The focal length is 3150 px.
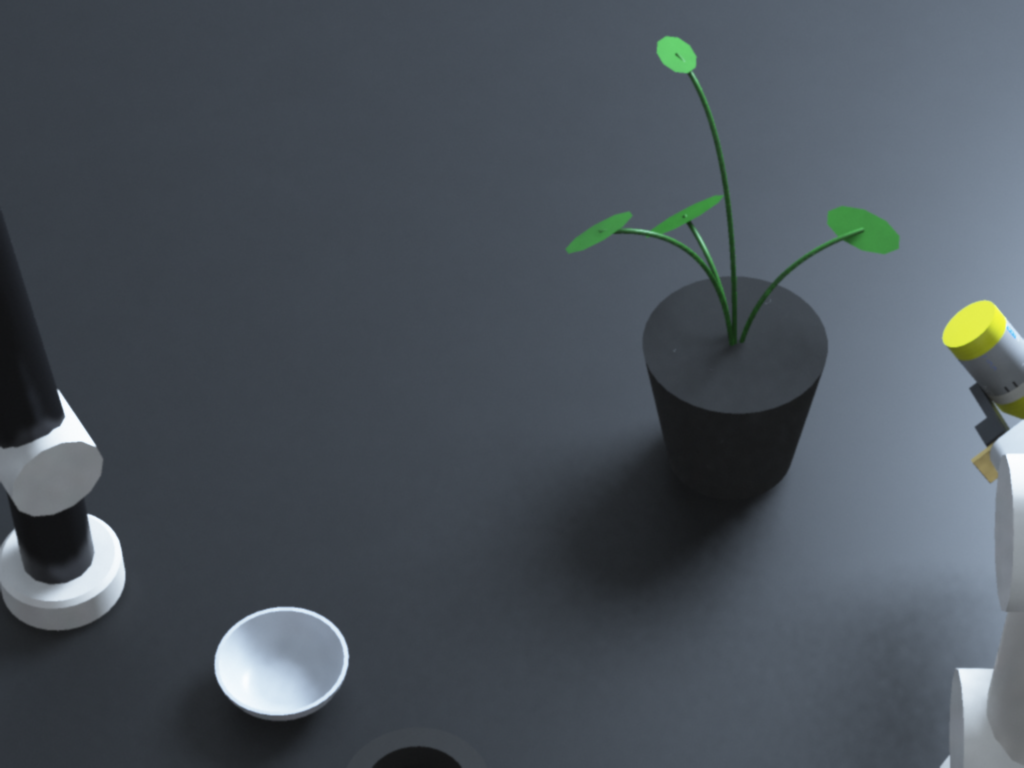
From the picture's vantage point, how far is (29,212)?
8.840 ft

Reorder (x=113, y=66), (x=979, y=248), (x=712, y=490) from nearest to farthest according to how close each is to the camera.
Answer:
1. (x=712, y=490)
2. (x=979, y=248)
3. (x=113, y=66)

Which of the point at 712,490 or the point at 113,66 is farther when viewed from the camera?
the point at 113,66

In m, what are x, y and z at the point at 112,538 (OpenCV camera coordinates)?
(-0.306, 0.118, 2.410)

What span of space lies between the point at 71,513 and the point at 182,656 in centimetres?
14.2

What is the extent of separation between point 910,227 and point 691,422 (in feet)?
1.231

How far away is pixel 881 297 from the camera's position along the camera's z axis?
2.608 meters

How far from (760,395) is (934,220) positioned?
372 millimetres

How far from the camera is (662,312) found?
242.8 cm

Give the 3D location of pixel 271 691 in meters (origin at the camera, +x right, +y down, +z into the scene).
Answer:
(-0.180, 0.230, 2.349)

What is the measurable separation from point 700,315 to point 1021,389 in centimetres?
26.1

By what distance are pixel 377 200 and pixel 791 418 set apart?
1.583ft

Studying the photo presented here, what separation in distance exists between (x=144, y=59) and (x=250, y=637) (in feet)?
2.215

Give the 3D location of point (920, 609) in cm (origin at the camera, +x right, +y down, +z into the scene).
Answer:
(31.1, 17.1, 239.2)

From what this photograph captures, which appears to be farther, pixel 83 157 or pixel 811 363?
pixel 83 157

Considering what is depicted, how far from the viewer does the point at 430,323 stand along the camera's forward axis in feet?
8.527

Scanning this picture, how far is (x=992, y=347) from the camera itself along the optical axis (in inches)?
90.43

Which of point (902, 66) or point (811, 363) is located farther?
point (902, 66)

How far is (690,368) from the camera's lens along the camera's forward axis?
2389 mm

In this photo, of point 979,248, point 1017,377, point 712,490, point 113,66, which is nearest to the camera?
point 1017,377

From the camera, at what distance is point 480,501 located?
2472 millimetres

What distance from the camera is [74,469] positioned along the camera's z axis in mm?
2282

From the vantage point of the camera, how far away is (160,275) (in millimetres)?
2642
